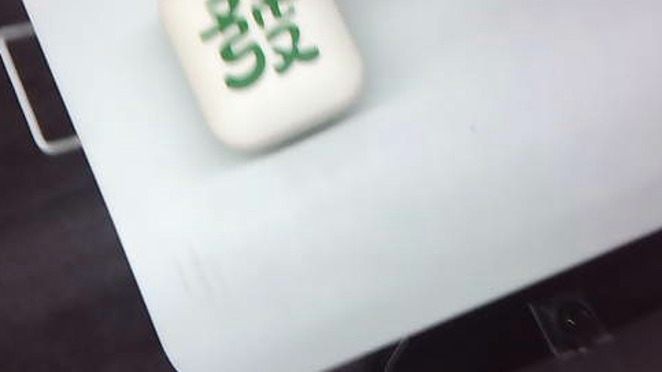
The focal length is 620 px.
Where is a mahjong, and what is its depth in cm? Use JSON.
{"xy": [262, 37], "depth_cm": 30.3}
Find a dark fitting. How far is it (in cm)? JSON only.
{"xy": [570, 321], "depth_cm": 81.7}
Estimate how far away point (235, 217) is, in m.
0.355
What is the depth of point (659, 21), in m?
0.349
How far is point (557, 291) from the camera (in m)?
0.830
